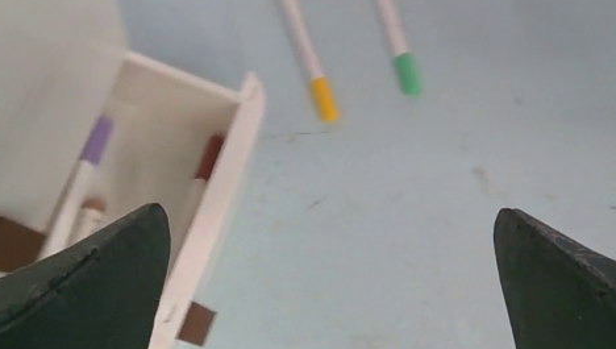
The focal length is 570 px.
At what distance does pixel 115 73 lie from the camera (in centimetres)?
30.2

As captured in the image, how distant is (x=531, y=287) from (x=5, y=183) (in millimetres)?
192

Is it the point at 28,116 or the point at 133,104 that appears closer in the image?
the point at 28,116

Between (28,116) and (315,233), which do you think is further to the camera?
(315,233)

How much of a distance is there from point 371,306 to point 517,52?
0.764 ft

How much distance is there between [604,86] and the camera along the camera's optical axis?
44.2 cm

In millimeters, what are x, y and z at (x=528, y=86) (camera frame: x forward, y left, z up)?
(431, -173, 69)

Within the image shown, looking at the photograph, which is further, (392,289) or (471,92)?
(471,92)

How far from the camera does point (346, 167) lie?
391 mm

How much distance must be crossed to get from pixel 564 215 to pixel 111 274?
36.8cm

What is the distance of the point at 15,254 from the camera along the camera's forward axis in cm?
23.0

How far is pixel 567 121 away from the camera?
427 mm

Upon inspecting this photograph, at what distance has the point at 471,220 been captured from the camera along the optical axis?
15.46 inches

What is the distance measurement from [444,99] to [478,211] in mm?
87

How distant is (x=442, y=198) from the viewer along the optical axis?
39.4cm

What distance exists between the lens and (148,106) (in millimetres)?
359

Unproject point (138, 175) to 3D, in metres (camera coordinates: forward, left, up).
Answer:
(0.359, 0.105, -0.001)
